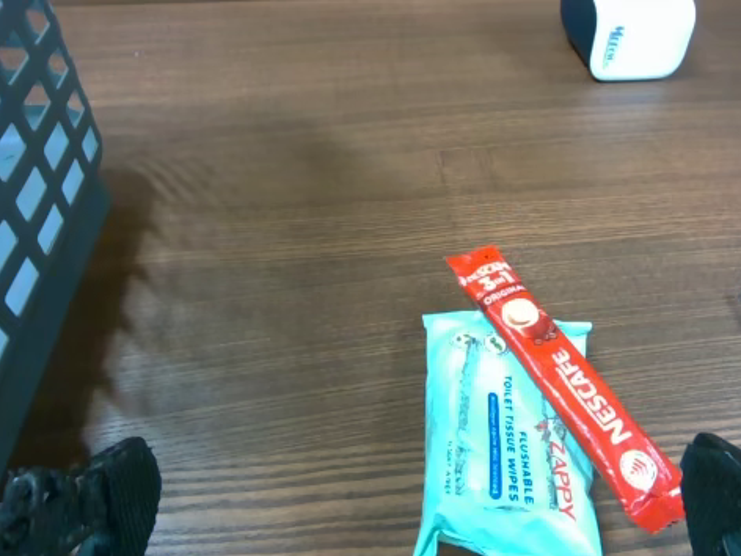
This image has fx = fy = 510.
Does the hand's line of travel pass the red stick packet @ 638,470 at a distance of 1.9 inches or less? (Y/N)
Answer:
N
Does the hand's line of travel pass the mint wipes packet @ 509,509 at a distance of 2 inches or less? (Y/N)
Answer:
N
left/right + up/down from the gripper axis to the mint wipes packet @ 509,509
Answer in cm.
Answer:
right 3.3 centimeters, down 8.6 centimeters
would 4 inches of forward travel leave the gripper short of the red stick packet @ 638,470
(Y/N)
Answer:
N
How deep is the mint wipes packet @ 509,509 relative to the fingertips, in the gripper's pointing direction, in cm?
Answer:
approx. 6.2 centimeters
